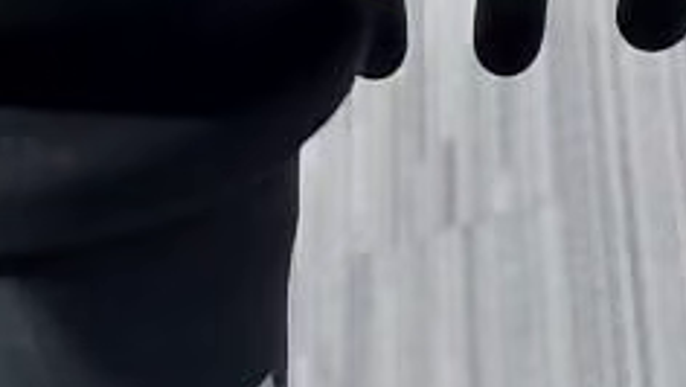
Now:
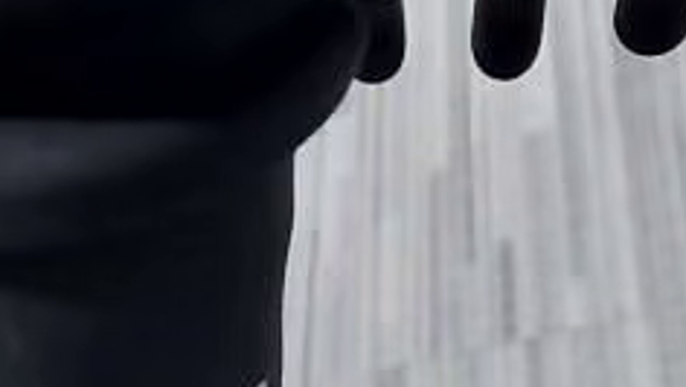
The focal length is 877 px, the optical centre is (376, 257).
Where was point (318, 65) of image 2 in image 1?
on the gripper
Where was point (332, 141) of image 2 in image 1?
hidden
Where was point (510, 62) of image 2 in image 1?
on the gripper
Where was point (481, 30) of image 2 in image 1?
on the gripper
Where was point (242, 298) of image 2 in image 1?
on the gripper
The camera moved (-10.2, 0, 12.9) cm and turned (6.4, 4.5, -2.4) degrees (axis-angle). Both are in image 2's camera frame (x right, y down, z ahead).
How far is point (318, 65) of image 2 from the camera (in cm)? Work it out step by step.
Same point in image 1: it moves with the camera, so can't triangulate
Depth ≈ 6.7 cm
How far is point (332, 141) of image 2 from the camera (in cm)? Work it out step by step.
Same point in image 1: hidden, so can't triangulate
Depth ≈ 93.3 cm
